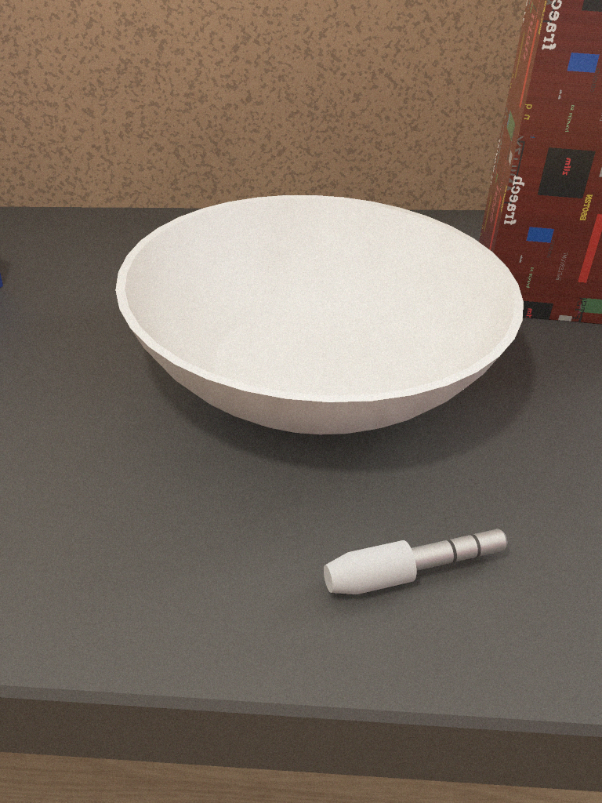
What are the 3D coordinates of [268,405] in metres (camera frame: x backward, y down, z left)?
(-0.227, 0.001, 0.009)

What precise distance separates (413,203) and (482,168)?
3.8 cm

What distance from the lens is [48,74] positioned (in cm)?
36.2

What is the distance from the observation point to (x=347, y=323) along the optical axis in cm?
31.9

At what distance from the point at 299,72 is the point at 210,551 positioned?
0.242 m

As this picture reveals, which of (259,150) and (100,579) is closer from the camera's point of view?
(100,579)

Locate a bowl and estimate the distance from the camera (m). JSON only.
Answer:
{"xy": [318, 310], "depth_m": 0.326}

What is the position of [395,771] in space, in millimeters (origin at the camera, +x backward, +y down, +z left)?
(-206, 95, -24)

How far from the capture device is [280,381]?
287 mm

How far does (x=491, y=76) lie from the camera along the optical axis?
0.378 metres

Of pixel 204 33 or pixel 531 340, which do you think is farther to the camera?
pixel 204 33

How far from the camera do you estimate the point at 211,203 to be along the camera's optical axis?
1.332 feet

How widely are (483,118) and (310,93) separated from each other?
86mm

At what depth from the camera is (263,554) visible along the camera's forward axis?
0.229 m

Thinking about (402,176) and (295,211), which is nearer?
(295,211)

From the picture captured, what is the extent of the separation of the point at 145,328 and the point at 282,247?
0.284ft

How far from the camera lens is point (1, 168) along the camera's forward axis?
386 mm

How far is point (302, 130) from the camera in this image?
38.7 cm
